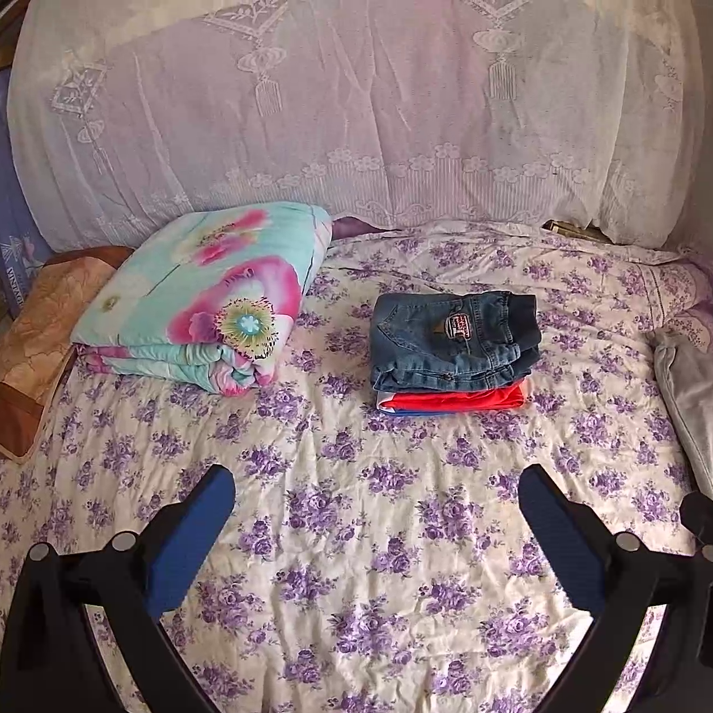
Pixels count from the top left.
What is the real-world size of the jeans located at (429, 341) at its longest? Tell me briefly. Somewhere around 222mm.
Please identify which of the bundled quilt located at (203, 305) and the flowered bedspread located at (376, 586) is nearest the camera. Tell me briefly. The flowered bedspread is the nearer one.
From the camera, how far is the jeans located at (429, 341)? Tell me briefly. Somewhere near 465mm.
